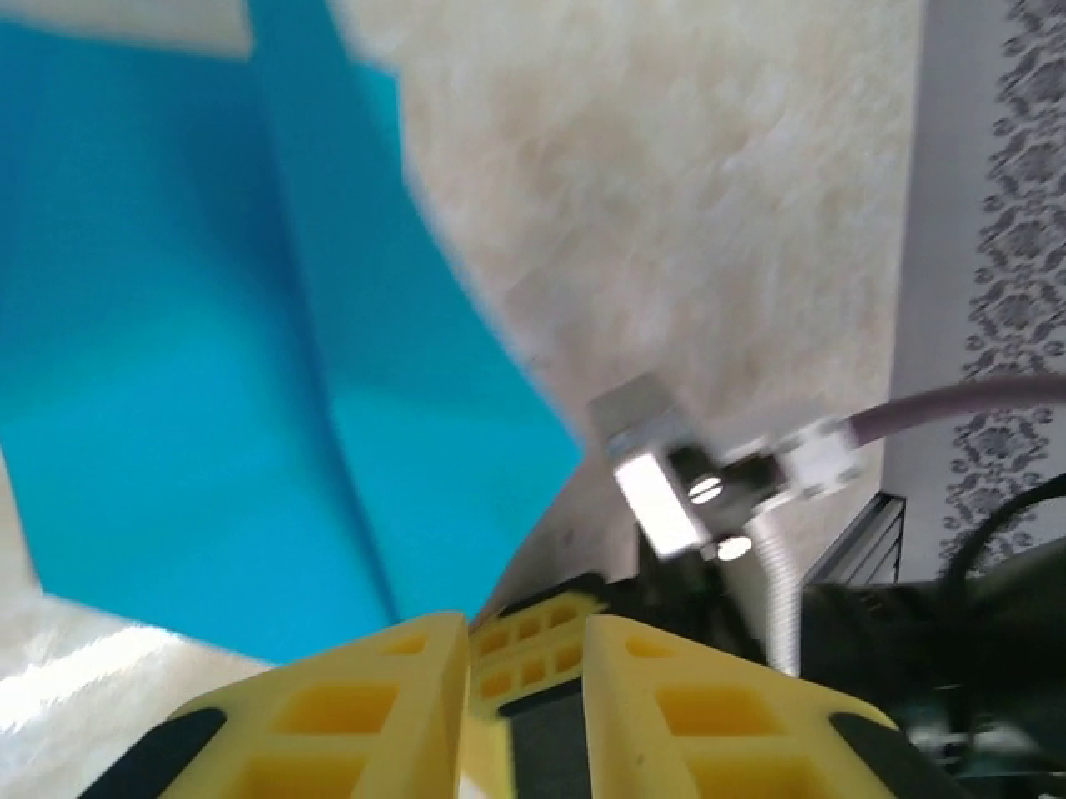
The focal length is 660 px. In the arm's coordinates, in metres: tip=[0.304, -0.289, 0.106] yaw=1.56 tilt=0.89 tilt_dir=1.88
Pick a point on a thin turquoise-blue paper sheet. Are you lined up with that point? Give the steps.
Thin turquoise-blue paper sheet: pixel (278, 450)
Where the gripper would land if it went straight down: (232, 499)
Error right in the image ≈ 0.012 m
Error up in the image ≈ 0.009 m
Image right, in the arm's axes = (cos(yaw), sin(yaw)) = (cos(1.56), sin(1.56)) = (0.011, 1.000)
Image up, in the arm's axes = (-sin(yaw), cos(yaw)) = (-1.000, 0.011)
Move = error right × image right + error up × image up = 0.012 × (0.011, 1.000) + 0.009 × (-1.000, 0.011) = (-0.009, 0.012) m
New position = tip + move = (0.304, -0.289) + (-0.009, 0.012) = (0.295, -0.277) m
Distance to move = √((-0.009)² + 0.012²) = 0.015 m
Lined up (within 0.02 m)? 0.015 < 0.02, so yes
